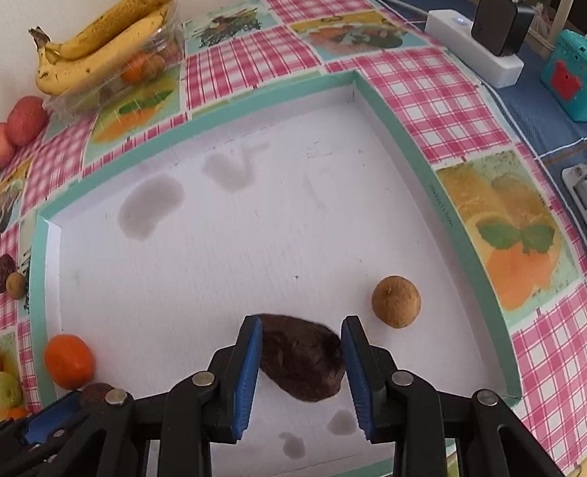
| camera range to the small brown fruit at (396, 302) | 12.9 cm. |
| range the small brown fruit at (396, 302) to the point at (521, 341) | 9.6 cm. |
| camera-nearest of the point at (521, 341) and the point at (364, 121) | The point at (521, 341). |
| depth reading for the point at (63, 174) | 23.0 cm. |
| the point at (391, 311) distance from lens | 12.9 cm. |
